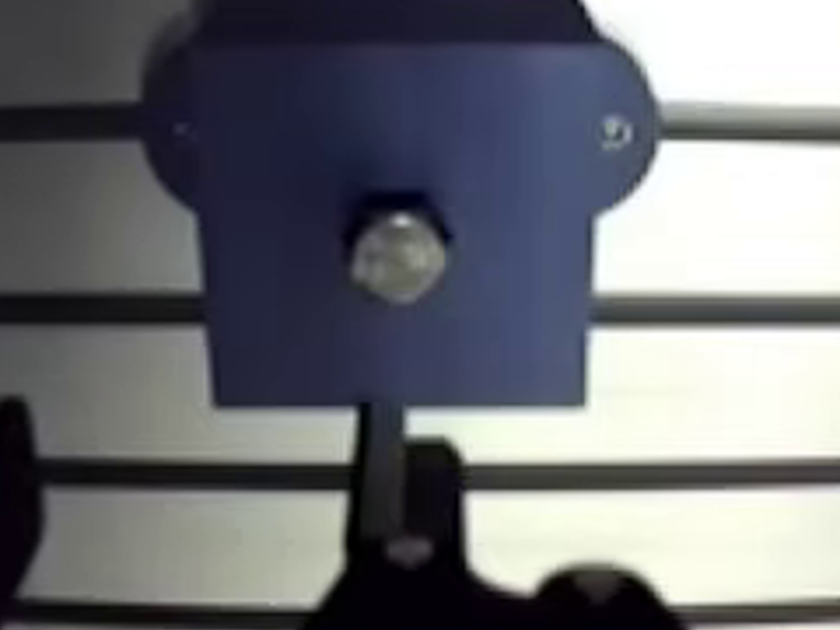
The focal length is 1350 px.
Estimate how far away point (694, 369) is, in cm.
34.2
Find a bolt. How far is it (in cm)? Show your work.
Position in the image: (400, 257)
Edge pixels: (364, 291), (431, 224)
Span in pixels = sqrt((431 - 364)^2 + (291 - 224)^2) = 95 px
Real span: about 1.7 cm
Depth = focal length * real span / span in pixels = 1350 * 1.7 / 95 = 24.2 cm
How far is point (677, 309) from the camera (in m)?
0.339
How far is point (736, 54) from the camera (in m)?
0.304
